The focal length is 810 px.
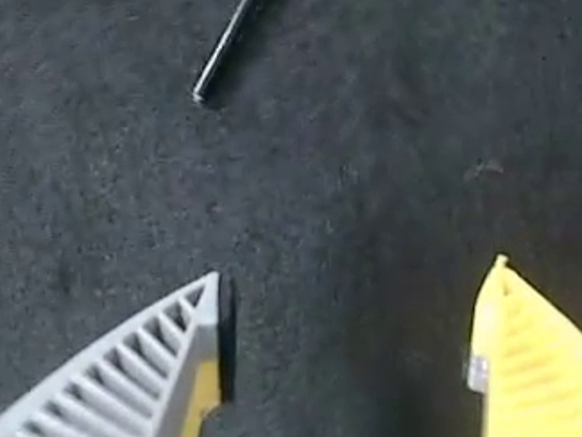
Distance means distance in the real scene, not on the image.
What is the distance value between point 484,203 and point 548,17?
0.129 ft

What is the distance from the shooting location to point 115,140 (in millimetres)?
172

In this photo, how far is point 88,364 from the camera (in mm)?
102

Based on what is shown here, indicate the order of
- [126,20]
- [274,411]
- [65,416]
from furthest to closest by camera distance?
[126,20] → [274,411] → [65,416]

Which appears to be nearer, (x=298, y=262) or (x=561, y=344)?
(x=561, y=344)

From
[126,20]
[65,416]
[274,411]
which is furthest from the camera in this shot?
[126,20]

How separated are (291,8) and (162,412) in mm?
101

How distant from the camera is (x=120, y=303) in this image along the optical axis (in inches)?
6.54

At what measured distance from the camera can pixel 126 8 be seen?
177mm

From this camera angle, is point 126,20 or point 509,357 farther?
point 126,20

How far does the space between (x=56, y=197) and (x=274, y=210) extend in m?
0.05

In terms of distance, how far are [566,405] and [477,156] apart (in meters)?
0.07

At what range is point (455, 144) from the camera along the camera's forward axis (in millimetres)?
158

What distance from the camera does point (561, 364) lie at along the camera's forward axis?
10.7 centimetres

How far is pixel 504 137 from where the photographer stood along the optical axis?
157 millimetres

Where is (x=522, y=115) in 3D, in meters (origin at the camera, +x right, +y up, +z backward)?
(0.044, 0.020, -0.157)

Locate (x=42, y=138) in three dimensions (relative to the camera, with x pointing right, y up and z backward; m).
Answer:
(-0.054, 0.017, -0.176)

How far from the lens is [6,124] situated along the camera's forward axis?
17.8 cm

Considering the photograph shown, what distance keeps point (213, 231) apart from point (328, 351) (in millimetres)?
33

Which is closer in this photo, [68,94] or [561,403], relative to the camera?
[561,403]

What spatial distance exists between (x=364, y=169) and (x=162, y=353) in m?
0.07

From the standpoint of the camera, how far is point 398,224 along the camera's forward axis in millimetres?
158

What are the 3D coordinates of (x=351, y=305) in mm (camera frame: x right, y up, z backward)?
(12, -16, -157)
